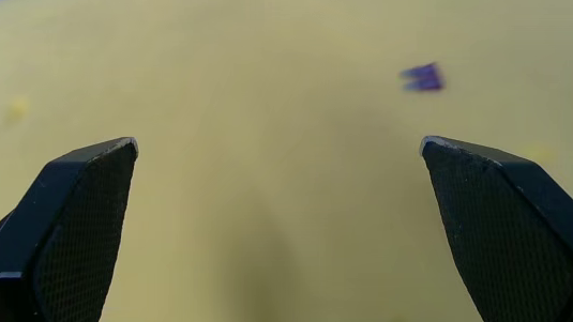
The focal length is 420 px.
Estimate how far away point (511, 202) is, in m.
0.07
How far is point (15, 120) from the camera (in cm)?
26.3
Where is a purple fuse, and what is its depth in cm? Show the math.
Location: (421, 78)
Edges: (405, 83), (441, 75)
Size in the image = √((441 - 405)² + (83 - 75)²) = 37 px
Physical size ≈ 2.1 cm
Depth = focal length · physical size / size in the image = 420 · 2.1 / 37 = 23.8 cm
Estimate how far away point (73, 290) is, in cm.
6.6
